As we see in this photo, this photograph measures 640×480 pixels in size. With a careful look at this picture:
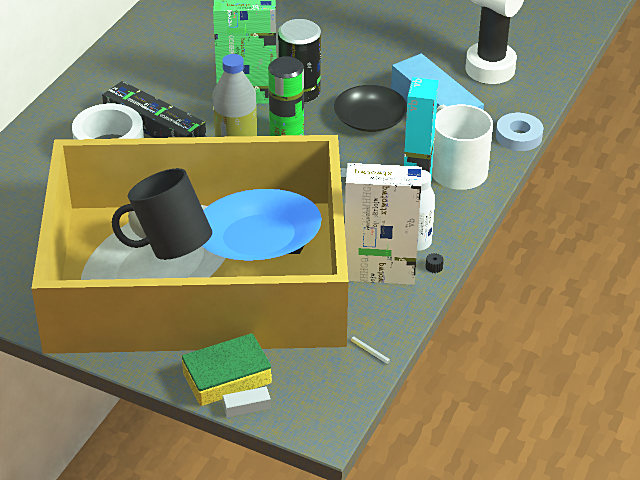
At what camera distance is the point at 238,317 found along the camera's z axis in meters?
1.933

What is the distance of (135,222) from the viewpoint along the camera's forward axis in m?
2.059

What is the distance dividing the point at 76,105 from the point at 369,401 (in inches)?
30.05

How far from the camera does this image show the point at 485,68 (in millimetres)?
2387

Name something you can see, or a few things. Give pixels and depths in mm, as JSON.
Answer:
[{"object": "can", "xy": [286, 97], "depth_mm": 2224}, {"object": "box", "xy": [246, 39], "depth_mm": 2284}]

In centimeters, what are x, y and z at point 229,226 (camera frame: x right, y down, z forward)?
(-12.3, -1.8, 203.7)

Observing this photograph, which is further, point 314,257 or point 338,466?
point 314,257

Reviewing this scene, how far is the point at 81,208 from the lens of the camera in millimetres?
2175

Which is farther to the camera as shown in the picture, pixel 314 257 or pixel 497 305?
pixel 497 305

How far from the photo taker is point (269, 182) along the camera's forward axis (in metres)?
2.155

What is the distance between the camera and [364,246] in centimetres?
202.3

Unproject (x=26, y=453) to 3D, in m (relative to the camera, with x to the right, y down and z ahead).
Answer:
(-0.534, 0.388, 2.719)

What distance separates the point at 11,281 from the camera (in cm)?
206.6

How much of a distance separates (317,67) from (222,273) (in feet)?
1.407

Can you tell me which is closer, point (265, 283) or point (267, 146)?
point (265, 283)

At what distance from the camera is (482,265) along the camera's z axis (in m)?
3.313

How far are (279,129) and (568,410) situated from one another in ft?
3.461

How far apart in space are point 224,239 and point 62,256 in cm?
23.6
